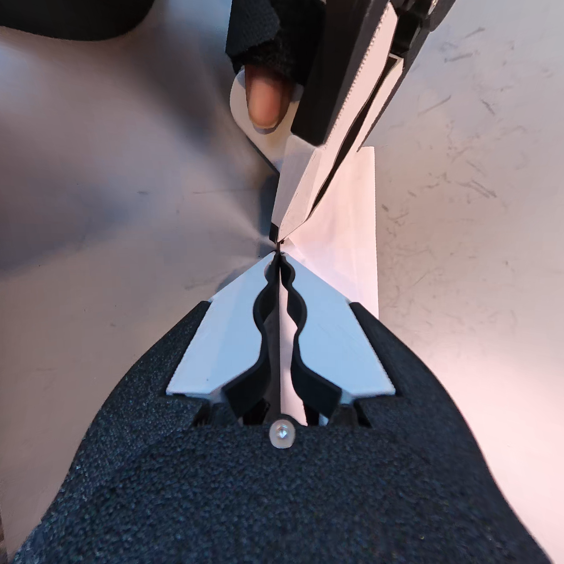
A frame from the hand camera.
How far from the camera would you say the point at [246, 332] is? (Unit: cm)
It's 8.2 cm away.
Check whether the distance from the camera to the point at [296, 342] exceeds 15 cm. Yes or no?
No
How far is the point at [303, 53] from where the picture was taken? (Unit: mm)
79 mm or so.
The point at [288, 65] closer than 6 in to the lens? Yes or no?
Yes
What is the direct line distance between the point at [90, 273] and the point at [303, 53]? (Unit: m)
Around 0.158 m, point to point.
